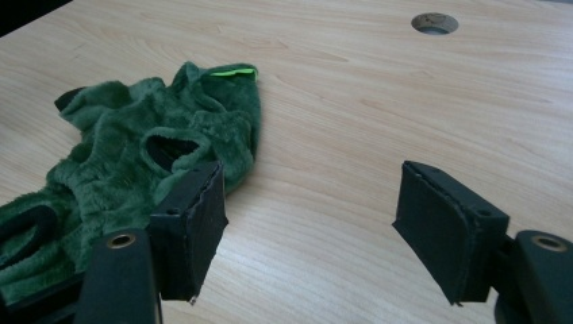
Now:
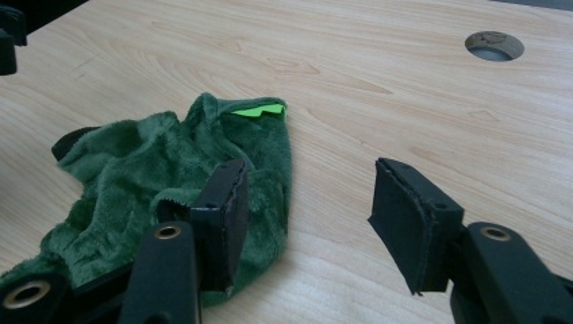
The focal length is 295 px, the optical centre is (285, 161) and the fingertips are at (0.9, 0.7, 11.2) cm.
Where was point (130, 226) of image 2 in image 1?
[123, 157]
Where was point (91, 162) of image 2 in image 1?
[89, 112]
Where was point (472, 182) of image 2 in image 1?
[408, 122]
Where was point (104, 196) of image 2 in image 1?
[101, 135]
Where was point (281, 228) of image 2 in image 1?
[248, 149]
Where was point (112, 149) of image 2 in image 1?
[107, 102]
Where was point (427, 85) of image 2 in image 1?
[377, 54]
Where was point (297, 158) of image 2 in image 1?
[266, 111]
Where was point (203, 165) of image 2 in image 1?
[185, 115]
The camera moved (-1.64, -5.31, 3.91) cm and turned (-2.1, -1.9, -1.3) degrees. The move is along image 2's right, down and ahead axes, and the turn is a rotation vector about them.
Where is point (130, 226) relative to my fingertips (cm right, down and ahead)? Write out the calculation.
In image 1: (123, 157)
Lens distortion: small
With the camera's turn undone = (123, 157) rotated by (2.1, 1.9, 1.3) degrees = (136, 143)
Parallax in y = 143 - 226 = -83 px
Pixels from centre = 143 - 161 = -18 px
Depth = (focal length · move down - pixels from centre · move ahead) / parallax = (295 · (-5.31) - (-18) · 3.91) / (-83) = (-1566.45 - (-70.38)) / (-83) = -1496.07 / (-83) = 18.0 cm
Right of the camera = (x - centre x) · depth / focal length = (130 - 285) · 18.0 / 295 = -9.5 cm
Down from the camera = (y - centre y) · depth / focal length = (226 - 161) · 18.0 / 295 = 4.0 cm
Offset = (right, down, depth) - fingertips = (-9.5, 4.0, 18.0) - (0.9, 0.7, 11.2) = (-10.4, 3.3, 6.8) cm
Would the fingertips close on that exact spot? no
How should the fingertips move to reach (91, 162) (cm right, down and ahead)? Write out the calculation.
In image 1: (89, 112)
Lens distortion: small
With the camera's turn undone = (89, 112) rotated by (2.1, 1.9, 1.3) degrees = (103, 98)
Parallax in y = 98 - 162 = -64 px
Pixels from centre = 98 - 161 = -63 px
Depth = (focal length · move down - pixels from centre · move ahead) / parallax = (295 · (-5.31) - (-63) · 3.91) / (-64) = (-1566.45 - (-246.33)) / (-64) = -1320.12 / (-64) = 20.6 cm
Right of the camera ≈ -13.7 cm
Down from the camera ≈ 0.1 cm
Offset = (right, down, depth) - fingertips = (-13.7, 0.1, 20.6) - (0.9, 0.7, 11.2) = (-14.6, -0.6, 9.4) cm
Would the fingertips close on that exact spot? no
